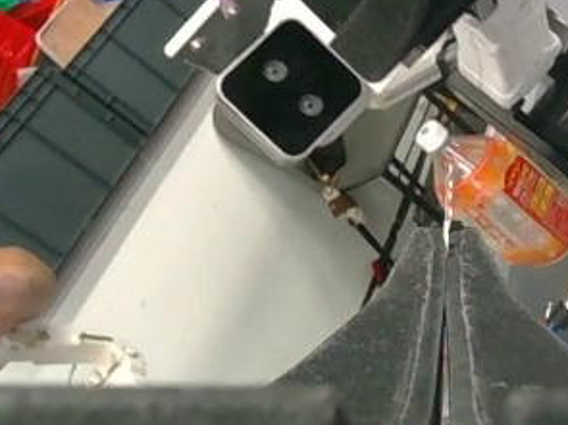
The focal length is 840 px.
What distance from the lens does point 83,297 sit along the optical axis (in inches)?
89.48

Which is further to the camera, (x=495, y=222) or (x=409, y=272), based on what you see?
(x=495, y=222)

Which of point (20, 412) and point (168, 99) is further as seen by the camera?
point (168, 99)

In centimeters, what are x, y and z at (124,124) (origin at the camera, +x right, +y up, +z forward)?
(-42.1, 24.7, 239.7)

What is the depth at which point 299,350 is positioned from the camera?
260.3cm

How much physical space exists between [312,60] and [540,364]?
0.782 ft

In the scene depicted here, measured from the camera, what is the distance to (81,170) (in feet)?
7.53

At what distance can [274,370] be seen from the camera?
2.54 metres

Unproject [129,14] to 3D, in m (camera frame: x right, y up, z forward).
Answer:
(-0.436, 0.581, 2.525)

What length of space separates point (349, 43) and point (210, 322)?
2.22 m

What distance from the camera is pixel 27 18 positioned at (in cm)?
246.3

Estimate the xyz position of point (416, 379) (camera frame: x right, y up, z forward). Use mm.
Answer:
(13, -16, 81)

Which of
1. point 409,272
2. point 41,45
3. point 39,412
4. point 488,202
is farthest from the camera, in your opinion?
point 41,45

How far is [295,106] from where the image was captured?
309 mm

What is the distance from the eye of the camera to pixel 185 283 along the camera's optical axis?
2.43m

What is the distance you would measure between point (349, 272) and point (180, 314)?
2.017ft

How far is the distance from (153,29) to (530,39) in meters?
2.14

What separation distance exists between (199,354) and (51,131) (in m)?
0.71

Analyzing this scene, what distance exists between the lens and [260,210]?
8.620 feet

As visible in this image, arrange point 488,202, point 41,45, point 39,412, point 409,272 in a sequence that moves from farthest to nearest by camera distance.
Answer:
point 41,45, point 488,202, point 409,272, point 39,412

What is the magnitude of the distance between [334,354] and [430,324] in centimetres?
1.4

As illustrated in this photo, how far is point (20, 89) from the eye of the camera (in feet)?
7.56
